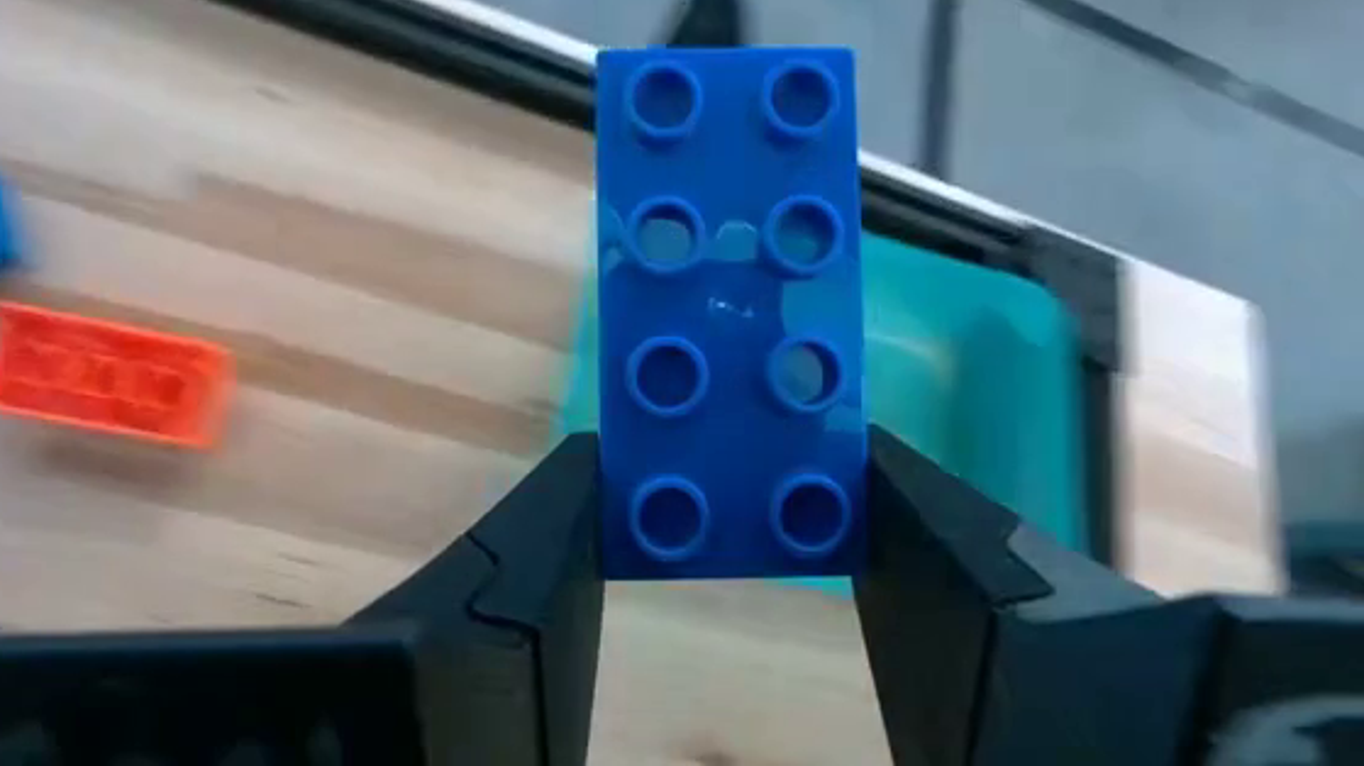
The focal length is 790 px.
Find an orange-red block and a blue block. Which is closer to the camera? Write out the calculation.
Orange-red block: at (76, 372), depth ≈ 24.3 cm
Blue block: at (733, 347), depth ≈ 9.2 cm
Depths: 9.2 < 24.3
Answer: blue block
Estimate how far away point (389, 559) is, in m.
0.27
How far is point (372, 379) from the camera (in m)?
0.29
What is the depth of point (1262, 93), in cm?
203.5
